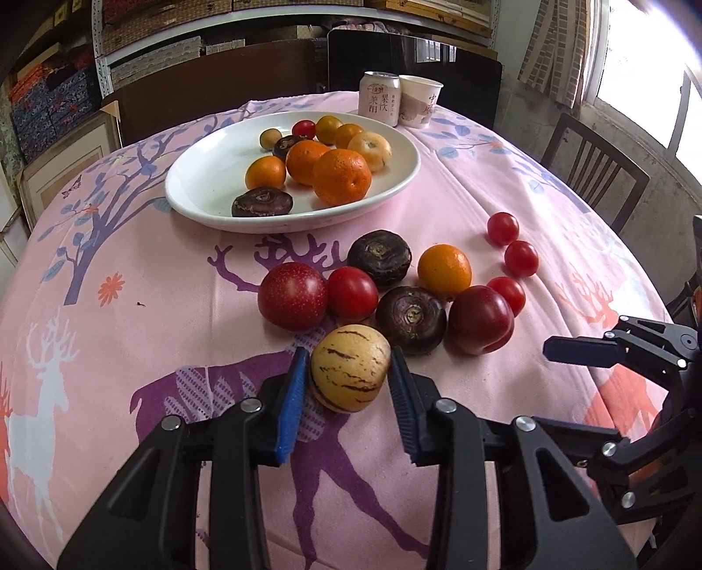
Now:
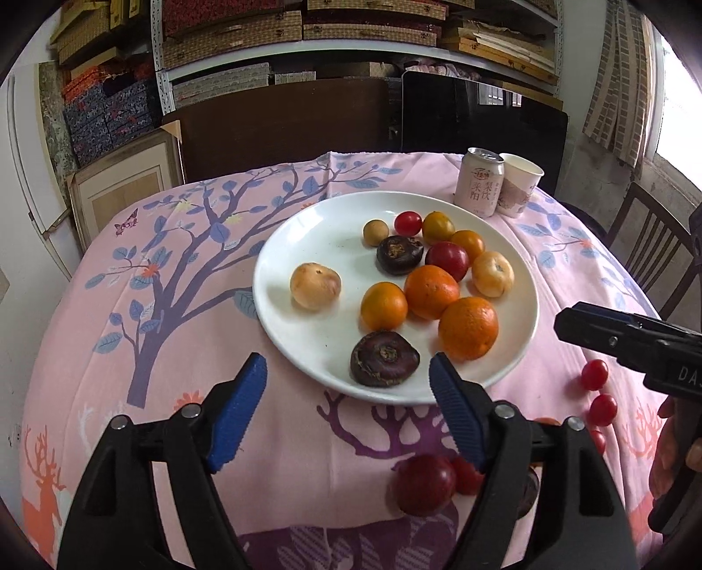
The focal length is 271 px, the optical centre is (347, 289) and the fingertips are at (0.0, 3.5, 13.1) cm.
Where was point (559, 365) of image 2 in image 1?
[460, 223]
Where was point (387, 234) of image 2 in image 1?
[280, 136]
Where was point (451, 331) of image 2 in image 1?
[318, 172]
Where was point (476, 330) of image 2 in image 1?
[339, 167]
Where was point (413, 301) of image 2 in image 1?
[292, 168]
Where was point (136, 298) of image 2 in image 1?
[78, 231]
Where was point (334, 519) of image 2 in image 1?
[214, 355]
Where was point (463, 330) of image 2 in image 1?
[328, 169]
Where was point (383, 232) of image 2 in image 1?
[277, 135]
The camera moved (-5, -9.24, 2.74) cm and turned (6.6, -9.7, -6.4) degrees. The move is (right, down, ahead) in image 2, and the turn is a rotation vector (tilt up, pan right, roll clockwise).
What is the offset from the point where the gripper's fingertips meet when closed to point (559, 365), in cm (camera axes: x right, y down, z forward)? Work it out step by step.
In image 1: (460, 223)
Lens distortion: too large to triangulate
Depth ≈ 18.5 cm
Right of the camera ≈ 19.6 cm
Down from the camera ≈ 7.1 cm
Offset = (right, down, depth) - fingertips = (19.6, 7.1, 18.5) - (0.0, 3.5, 13.1) = (19.6, 3.6, 5.4) cm
Between the fingers? no
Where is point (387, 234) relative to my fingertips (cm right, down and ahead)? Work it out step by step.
In image 1: (280, 136)
Lens distortion: too large to triangulate
Depth ≈ 27.4 cm
Right of the camera = (x - centre x) · depth / focal length = (387 - 347) · 27.4 / 271 = 4.0 cm
Down from the camera = (y - centre y) · depth / focal length = (234 - 289) · 27.4 / 271 = -5.6 cm
Offset = (right, down, depth) - fingertips = (4.0, -5.6, 27.4) - (0.0, 3.5, 13.1) = (4.0, -9.1, 14.3) cm
Between the fingers? no
